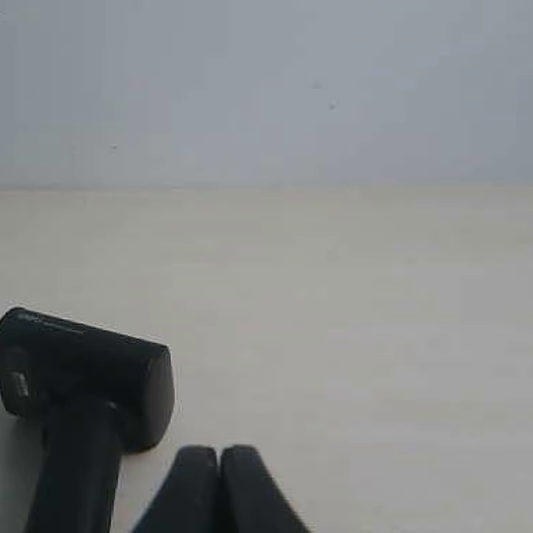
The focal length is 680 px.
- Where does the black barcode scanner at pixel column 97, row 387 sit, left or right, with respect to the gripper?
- left
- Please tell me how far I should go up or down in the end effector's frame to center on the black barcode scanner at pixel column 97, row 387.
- 9.0 cm down
